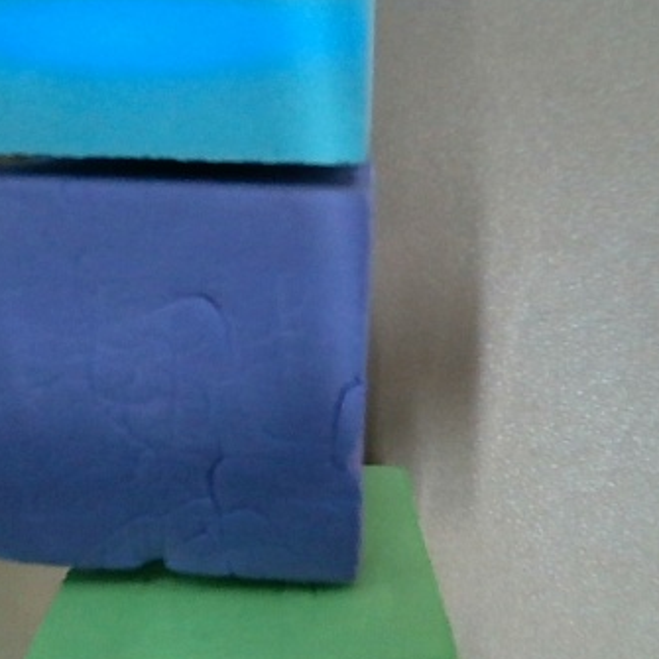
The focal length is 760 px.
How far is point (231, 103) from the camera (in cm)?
9.3
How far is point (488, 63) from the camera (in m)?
0.144
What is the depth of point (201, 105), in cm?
9.3
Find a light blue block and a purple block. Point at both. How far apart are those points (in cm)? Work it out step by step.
Light blue block: at (178, 14), depth ≈ 9.0 cm
Purple block: at (160, 319), depth ≈ 10.3 cm
Gap across the image ≈ 3.6 cm
Depth gap = 10.3 - 9.0 = 1.3 cm
Straight-line distance = √(gap across the image² + depth gap²) = √(3.6² + 1.3²) = 3.8 cm
